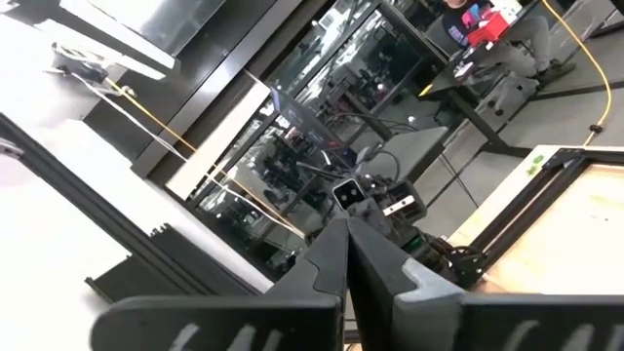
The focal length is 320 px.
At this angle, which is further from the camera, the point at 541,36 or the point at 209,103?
the point at 209,103

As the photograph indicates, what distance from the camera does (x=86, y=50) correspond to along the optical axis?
1.60 metres

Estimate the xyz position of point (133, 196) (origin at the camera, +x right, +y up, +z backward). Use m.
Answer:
(-1.990, -0.219, -3.369)

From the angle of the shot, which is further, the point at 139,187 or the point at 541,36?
the point at 139,187

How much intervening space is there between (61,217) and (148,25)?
77.63 inches

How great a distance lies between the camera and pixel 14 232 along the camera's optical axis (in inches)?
106.84

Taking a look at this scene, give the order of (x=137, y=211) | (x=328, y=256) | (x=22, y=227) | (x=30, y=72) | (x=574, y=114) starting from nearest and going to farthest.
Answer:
1. (x=328, y=256)
2. (x=574, y=114)
3. (x=30, y=72)
4. (x=22, y=227)
5. (x=137, y=211)

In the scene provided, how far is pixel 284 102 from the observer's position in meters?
1.14

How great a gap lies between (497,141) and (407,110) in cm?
143.9

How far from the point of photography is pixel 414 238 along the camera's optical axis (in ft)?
2.06

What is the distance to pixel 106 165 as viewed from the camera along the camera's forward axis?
3385mm

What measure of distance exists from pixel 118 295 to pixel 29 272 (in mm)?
714

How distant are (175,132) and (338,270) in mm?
3718

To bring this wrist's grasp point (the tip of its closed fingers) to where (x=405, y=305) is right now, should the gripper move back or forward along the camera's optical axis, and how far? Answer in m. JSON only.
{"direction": "back", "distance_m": 0.055}

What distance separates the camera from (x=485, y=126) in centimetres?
251.9

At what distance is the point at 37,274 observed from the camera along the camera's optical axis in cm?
264.3

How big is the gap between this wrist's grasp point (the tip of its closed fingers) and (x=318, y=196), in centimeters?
357.9

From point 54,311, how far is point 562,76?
4697mm

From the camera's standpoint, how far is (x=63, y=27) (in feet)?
4.42

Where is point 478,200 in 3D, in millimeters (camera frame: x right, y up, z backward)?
(1206, -183, -2372)

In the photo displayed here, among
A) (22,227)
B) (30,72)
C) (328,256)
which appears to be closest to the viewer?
(328,256)

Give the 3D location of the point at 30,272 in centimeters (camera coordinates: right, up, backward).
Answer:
(-242.1, -81.1, -262.8)

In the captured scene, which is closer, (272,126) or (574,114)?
(574,114)

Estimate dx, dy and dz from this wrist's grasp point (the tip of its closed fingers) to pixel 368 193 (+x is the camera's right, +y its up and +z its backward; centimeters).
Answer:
(6.5, -0.8, -37.2)

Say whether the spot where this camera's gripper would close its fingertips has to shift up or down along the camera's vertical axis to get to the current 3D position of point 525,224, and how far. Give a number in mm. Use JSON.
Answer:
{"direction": "down", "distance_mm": 79}

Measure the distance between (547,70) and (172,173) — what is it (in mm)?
3903

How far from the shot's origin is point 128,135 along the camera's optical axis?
3.49 meters
